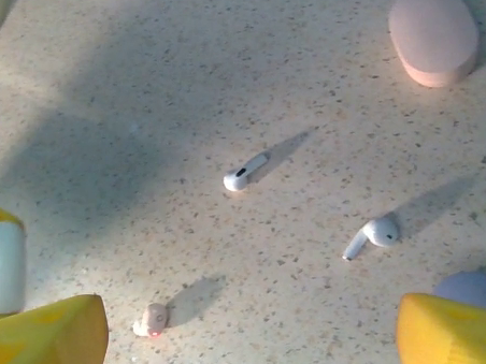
end effector tip to the lilac case seen at 480,293 distance: 0.141 metres.
side shift to align with the pink earbud seen at 153,319: 0.062 metres left.
left-right and up-down from the gripper axis to the pink case seen at 433,34: 0.102 metres right, 0.032 metres up.
remaining stroke from the jaw tips to the pink case seen at 433,34: 0.169 metres.
